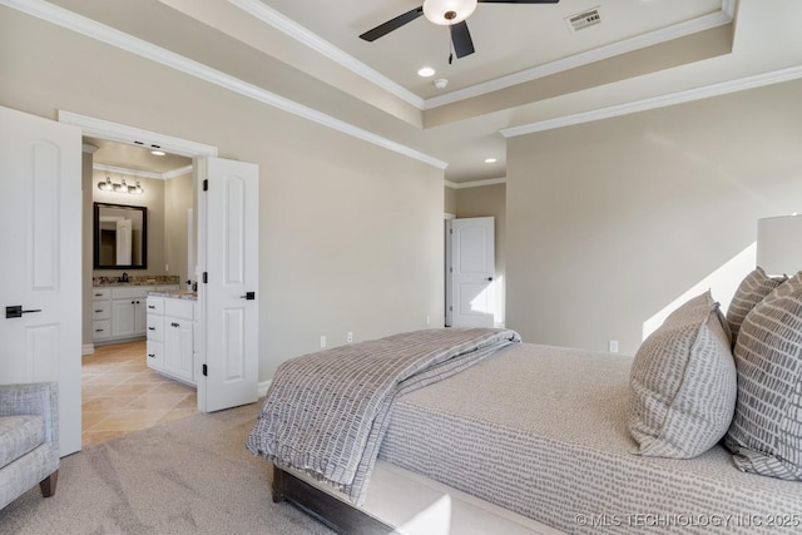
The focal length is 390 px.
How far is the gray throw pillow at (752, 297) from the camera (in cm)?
141.5
